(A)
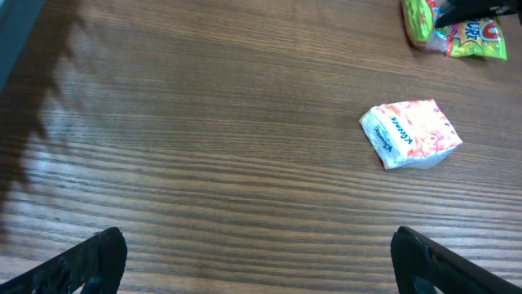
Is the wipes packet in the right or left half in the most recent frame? right
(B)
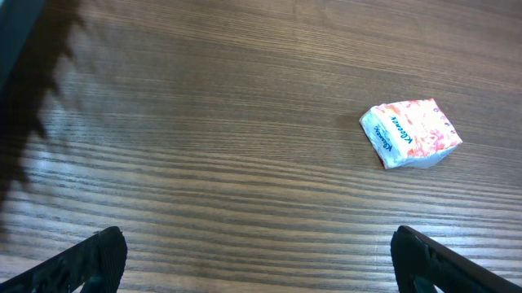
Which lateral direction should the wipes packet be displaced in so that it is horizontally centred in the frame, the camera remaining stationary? left
